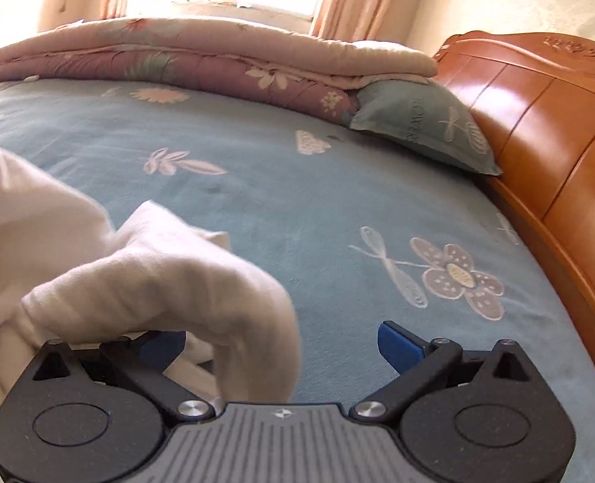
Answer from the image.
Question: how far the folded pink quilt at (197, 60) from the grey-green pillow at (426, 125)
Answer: Roughly 63.4cm

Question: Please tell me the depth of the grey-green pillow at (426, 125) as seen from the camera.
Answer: Roughly 66.2cm

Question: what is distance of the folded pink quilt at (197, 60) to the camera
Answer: Roughly 69.5cm

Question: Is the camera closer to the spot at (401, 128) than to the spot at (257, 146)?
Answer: No

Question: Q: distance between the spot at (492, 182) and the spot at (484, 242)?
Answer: Roughly 33.3cm

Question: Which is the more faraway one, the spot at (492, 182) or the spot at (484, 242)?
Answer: The spot at (492, 182)

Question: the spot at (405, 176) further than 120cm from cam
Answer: No

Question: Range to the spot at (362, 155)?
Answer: Roughly 59.9cm

